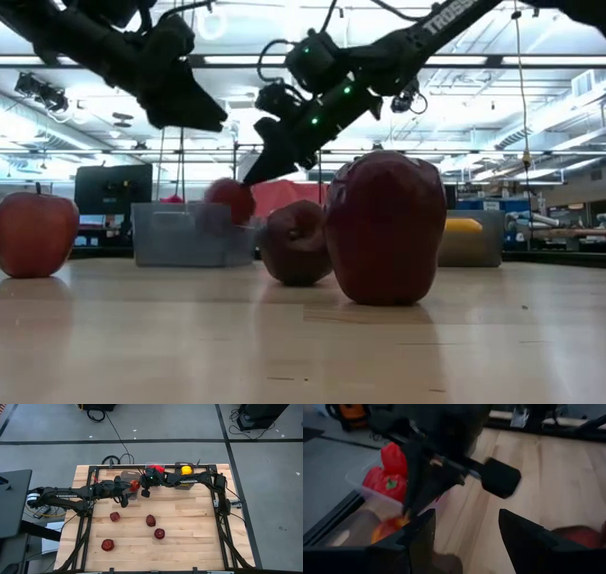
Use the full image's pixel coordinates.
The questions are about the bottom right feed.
- more distant: point [474, 536] or point [447, 464]: point [474, 536]
- point [328, 479] z distance from camera (cm): 161
- point [442, 467]-point [375, 505] closer to camera: point [442, 467]
